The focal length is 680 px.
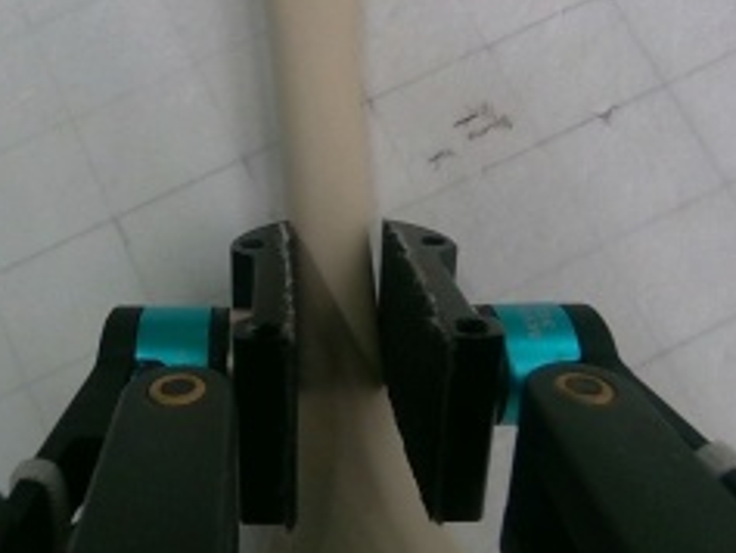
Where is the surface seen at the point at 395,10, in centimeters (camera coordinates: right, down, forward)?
(0.5, -4.7, 12.1)

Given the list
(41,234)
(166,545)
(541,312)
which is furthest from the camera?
(41,234)

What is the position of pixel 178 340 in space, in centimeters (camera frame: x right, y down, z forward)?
(-2.2, 0.7, 7.5)

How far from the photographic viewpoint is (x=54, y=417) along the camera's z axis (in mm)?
104

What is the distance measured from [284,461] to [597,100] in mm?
85

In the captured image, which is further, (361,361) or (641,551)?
(361,361)

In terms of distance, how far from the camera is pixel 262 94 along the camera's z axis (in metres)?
0.113

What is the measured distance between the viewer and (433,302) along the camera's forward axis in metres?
0.078

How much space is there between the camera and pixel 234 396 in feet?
0.212

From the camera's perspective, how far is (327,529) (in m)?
0.096

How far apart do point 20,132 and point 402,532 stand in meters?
0.090

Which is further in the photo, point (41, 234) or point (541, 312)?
point (41, 234)

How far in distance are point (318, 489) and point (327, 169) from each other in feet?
0.154

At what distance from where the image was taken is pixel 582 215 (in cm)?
11.9

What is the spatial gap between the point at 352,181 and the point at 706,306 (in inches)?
2.44

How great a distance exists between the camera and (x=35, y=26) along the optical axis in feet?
0.370

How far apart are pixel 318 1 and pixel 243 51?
16mm

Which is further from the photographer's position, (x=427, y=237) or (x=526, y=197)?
(x=526, y=197)

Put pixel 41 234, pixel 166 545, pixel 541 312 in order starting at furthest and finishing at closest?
pixel 41 234, pixel 541 312, pixel 166 545

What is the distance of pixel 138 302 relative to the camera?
10.8cm

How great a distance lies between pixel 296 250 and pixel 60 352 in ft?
0.145

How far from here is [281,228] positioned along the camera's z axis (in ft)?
0.320

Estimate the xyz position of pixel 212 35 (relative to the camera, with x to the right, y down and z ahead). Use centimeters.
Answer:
(-2.8, -4.3, 11.6)
